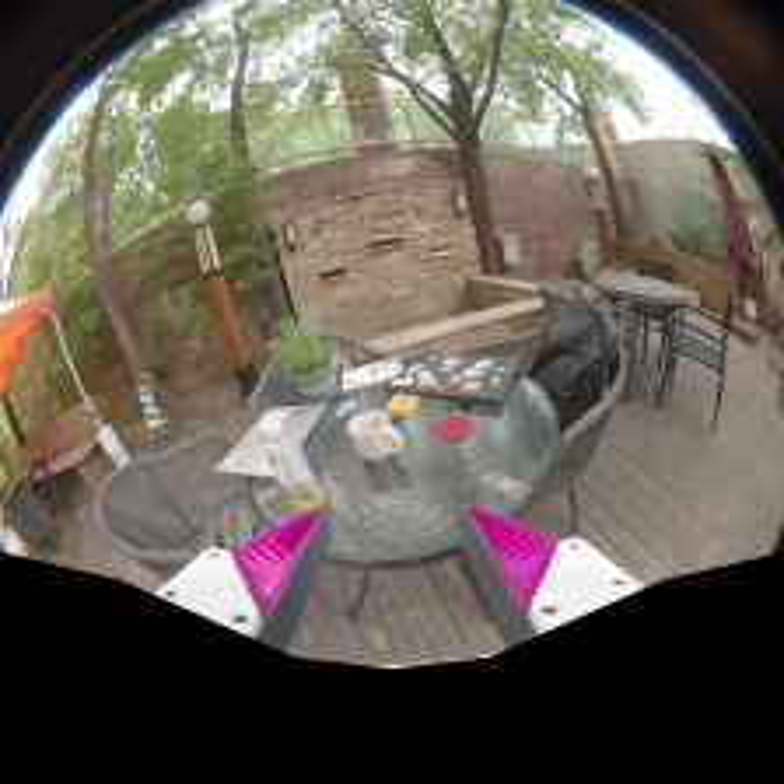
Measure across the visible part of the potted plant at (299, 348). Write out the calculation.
True size ≈ 30.2 cm
Edges: (279, 322), (335, 394)
Apparent size = √((335 − 279)² + (394 − 322)²) = 91 px
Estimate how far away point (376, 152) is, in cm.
299.0
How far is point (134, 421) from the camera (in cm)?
264.4
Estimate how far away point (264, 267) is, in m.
2.828
